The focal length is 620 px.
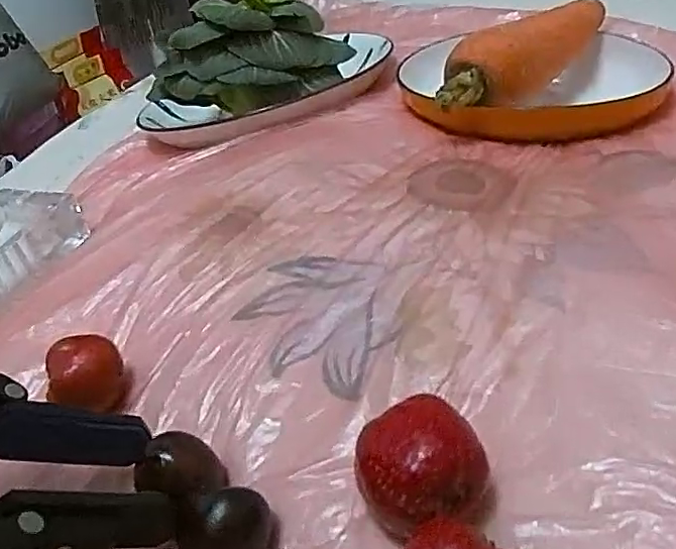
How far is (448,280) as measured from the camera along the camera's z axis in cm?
22.3

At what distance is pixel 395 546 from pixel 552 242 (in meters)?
0.135

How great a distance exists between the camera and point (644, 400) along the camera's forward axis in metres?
0.160

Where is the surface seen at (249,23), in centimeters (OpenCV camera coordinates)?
(-6.1, -16.1, 37.1)

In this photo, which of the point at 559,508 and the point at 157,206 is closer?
the point at 559,508

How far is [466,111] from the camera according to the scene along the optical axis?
12.52 inches

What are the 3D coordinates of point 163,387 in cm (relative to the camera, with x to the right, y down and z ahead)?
(-6.4, 3.8, 21.7)

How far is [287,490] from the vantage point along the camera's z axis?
6.62 inches

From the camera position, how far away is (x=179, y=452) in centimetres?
17.4

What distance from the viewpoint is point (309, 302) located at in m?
0.231

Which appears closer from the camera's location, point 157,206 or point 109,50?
point 157,206

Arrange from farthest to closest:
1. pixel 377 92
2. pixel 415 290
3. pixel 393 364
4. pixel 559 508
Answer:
pixel 377 92
pixel 415 290
pixel 393 364
pixel 559 508

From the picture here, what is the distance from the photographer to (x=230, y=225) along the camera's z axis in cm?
28.8

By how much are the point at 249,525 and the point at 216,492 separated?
0.044 feet

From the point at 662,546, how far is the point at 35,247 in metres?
0.346

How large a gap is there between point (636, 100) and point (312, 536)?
0.904 ft

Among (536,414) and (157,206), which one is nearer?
(536,414)

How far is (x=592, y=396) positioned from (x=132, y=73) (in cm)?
190.1

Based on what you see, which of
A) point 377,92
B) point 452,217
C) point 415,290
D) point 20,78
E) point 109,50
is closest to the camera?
point 415,290

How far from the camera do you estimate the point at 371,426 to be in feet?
0.505

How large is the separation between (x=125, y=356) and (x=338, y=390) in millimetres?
95

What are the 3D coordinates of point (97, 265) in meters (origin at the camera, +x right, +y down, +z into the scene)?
(-0.122, -0.010, 0.300)

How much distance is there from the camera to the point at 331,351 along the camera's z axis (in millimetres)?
207
